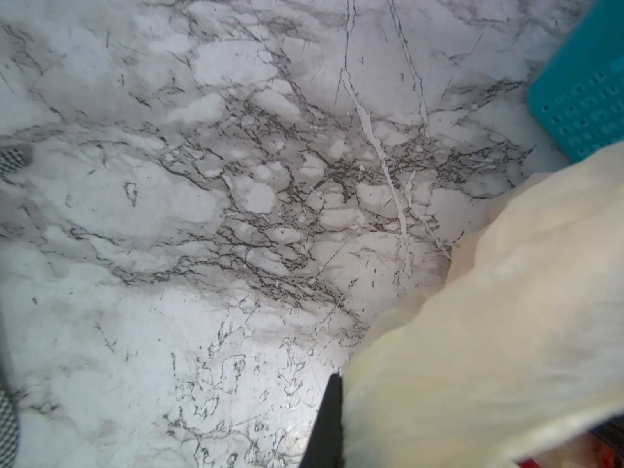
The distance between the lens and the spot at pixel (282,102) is 0.194 m.
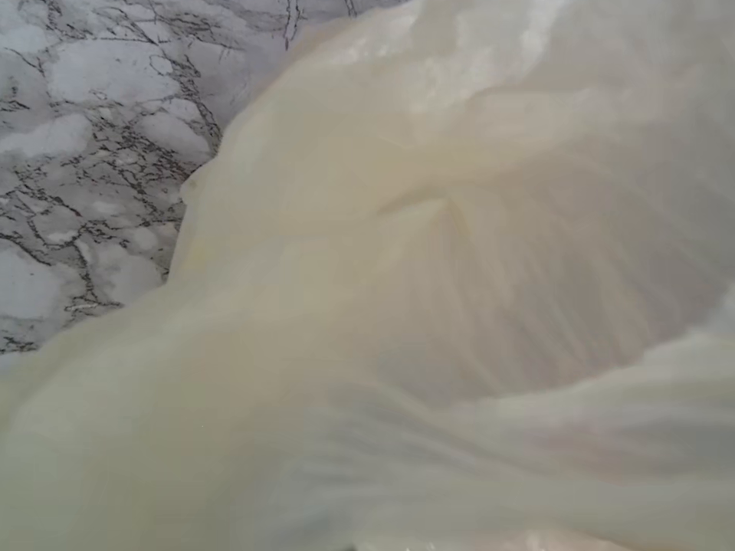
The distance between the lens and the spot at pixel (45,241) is 0.197 m.
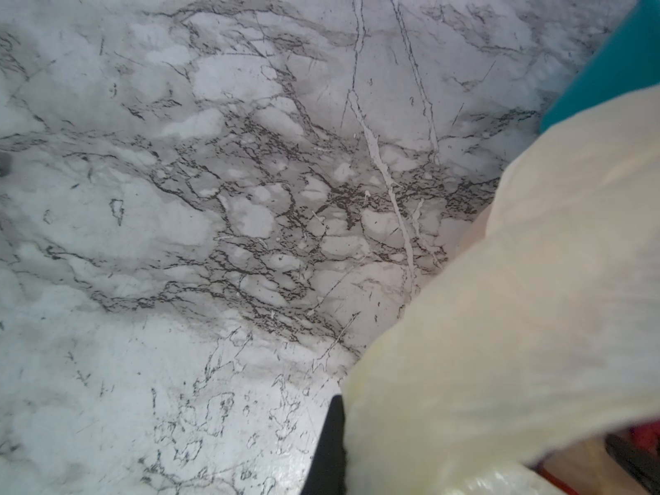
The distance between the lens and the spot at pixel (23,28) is 0.180 m.
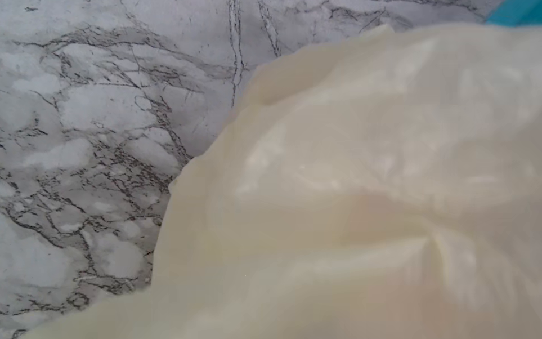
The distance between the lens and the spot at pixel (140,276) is 0.208 m.
